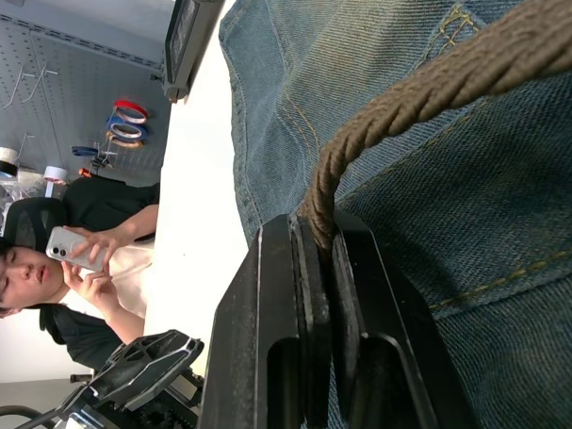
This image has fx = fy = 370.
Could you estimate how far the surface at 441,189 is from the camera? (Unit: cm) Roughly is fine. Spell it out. Nine centimetres.
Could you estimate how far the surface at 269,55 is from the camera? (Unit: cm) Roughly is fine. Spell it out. Twenty-five centimetres.
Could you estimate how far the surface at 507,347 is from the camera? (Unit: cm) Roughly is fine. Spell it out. Eight centimetres.
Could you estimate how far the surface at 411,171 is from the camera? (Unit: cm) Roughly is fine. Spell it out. Nine centimetres.
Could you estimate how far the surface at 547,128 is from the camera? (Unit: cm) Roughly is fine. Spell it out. Seven centimetres.
